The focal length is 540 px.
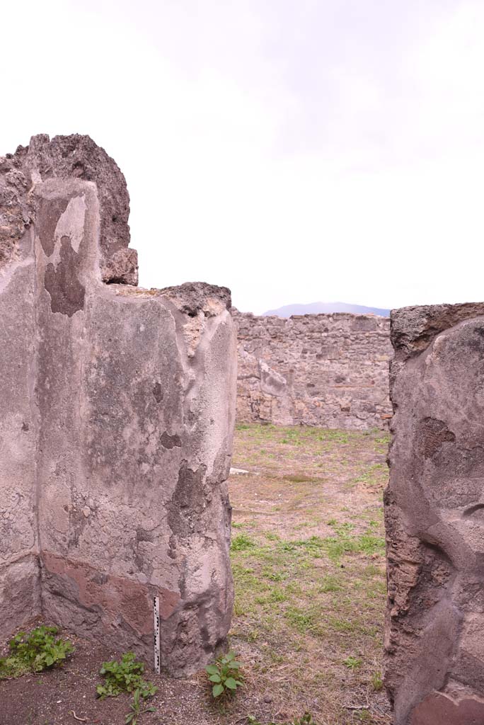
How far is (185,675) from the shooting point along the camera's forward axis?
8.71ft

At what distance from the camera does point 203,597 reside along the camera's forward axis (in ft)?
8.73

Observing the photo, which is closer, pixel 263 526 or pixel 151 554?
pixel 151 554

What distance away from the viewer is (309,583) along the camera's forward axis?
3.88 m

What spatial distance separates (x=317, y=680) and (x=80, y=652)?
124 centimetres

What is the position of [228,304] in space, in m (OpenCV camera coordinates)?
(-0.07, -0.31, 2.87)

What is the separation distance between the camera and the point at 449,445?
6.79 ft

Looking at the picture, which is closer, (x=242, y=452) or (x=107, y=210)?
(x=107, y=210)

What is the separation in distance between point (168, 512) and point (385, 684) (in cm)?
120

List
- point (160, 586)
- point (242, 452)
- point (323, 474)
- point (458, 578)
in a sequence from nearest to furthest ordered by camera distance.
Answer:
point (458, 578), point (160, 586), point (323, 474), point (242, 452)

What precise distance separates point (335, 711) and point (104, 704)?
105cm

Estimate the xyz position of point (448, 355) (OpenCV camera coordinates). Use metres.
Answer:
(0.80, -0.03, 2.08)

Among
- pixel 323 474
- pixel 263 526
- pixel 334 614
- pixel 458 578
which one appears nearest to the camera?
pixel 458 578

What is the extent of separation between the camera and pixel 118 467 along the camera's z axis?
9.07 ft

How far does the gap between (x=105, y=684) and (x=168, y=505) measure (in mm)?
888

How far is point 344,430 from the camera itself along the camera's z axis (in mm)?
11172

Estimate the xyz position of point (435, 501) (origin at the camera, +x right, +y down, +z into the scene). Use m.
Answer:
(0.75, 0.54, 2.09)

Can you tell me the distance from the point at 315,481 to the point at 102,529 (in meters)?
4.42

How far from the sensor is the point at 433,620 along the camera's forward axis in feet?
6.98

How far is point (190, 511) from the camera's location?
2602 millimetres

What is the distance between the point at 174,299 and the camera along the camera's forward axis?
2.64 metres

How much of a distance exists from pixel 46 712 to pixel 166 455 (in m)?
1.23
